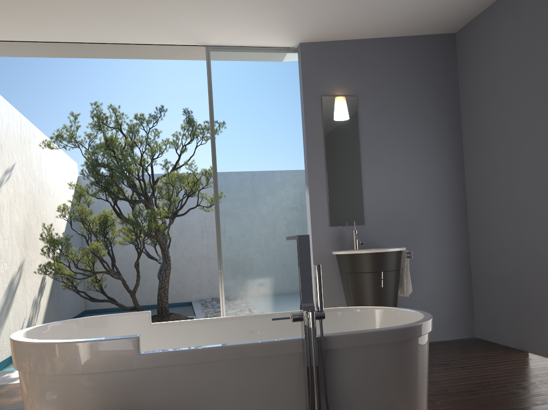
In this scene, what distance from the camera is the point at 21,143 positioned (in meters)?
6.33

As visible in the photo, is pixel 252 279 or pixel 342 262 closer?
pixel 342 262

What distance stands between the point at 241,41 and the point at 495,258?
10.3ft

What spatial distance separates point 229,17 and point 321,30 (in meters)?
0.91

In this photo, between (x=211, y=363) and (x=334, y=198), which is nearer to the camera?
(x=211, y=363)

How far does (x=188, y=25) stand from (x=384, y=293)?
112 inches

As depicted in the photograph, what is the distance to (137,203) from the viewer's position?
6720mm

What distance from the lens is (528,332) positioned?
412cm

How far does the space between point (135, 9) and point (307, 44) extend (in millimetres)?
1657

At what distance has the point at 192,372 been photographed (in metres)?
1.98

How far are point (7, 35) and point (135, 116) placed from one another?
2.71 m

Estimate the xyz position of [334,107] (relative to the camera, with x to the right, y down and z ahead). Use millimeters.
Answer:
(590, -949, 4781)

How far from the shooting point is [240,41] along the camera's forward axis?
184 inches

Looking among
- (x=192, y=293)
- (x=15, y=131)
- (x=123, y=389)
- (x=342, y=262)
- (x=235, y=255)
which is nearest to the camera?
(x=123, y=389)

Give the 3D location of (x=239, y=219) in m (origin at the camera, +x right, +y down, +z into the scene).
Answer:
(-0.33, 0.14, 4.62)

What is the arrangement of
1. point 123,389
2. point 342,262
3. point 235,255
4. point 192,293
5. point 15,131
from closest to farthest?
point 123,389 → point 342,262 → point 235,255 → point 15,131 → point 192,293

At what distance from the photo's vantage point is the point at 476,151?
482 centimetres

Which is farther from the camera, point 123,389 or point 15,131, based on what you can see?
point 15,131

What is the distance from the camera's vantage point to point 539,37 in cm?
399

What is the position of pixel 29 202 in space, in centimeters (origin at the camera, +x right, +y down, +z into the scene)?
(-328, -3, 649)

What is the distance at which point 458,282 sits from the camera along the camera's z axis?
16.0ft

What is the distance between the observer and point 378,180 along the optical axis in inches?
189

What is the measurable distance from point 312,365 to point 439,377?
1.96 meters
